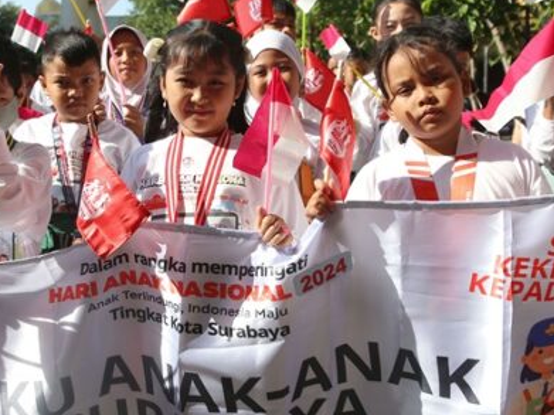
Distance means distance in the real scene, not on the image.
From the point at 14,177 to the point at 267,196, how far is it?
91cm

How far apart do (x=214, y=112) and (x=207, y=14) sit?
1.64 meters

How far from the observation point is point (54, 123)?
199 inches

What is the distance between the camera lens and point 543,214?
316 cm

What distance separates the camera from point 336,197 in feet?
10.7

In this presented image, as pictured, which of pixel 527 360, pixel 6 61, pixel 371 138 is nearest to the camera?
pixel 527 360

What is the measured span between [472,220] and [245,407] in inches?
35.9

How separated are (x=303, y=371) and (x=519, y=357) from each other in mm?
655

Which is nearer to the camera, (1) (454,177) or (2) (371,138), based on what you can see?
(1) (454,177)

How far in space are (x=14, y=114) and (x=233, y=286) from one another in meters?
1.32

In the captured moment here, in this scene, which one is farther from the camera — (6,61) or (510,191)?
(6,61)

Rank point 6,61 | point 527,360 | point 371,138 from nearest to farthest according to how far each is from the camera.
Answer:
point 527,360 → point 6,61 → point 371,138

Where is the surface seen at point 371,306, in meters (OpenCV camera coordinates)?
(0.30, 0.31, 3.24)

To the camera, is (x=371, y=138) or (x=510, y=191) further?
(x=371, y=138)

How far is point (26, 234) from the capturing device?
3717 millimetres

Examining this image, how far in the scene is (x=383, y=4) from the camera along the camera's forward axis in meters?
6.38

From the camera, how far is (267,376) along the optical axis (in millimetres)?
3194

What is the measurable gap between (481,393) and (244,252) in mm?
842

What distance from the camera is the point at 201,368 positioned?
3.22m

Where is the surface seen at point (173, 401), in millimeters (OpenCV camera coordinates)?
(-333, 625, 3284)

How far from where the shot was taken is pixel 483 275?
3.18 m

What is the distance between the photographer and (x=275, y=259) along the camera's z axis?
10.6 feet

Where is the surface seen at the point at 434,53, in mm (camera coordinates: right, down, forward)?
(528, -520, 3475)
